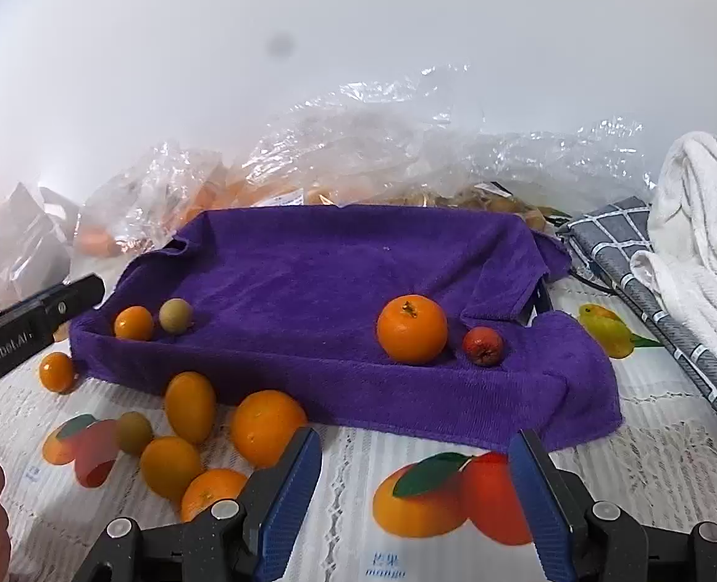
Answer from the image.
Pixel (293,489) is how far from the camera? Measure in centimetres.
Roughly 8.4 cm.
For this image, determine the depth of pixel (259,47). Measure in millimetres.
I'd say 382 mm.
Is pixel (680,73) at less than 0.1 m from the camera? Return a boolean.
False
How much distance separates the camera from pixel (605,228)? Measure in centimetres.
About 29.3 cm.
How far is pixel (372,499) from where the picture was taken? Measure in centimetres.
15.9 cm or so.
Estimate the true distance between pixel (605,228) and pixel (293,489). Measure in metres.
I'd say 0.337 m.
